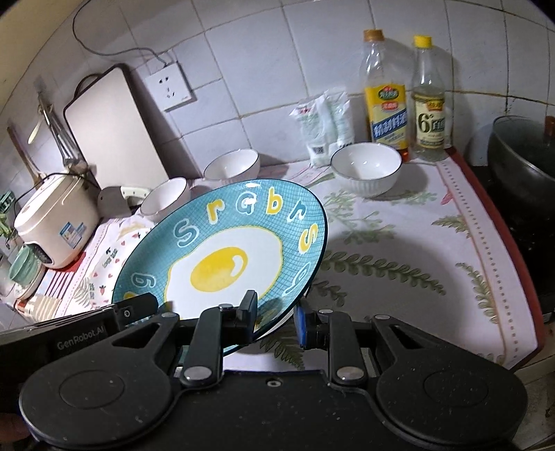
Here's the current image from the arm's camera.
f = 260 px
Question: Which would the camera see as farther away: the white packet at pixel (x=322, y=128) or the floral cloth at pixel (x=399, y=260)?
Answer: The white packet

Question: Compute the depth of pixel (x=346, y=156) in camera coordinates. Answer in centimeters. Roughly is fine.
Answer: 43 centimeters

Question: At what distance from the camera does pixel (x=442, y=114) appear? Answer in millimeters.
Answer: 353 millimeters

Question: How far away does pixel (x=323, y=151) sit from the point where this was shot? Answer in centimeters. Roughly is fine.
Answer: 47 centimeters

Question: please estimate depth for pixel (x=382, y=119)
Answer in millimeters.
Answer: 391 millimeters

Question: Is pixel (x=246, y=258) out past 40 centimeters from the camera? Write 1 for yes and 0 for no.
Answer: 0

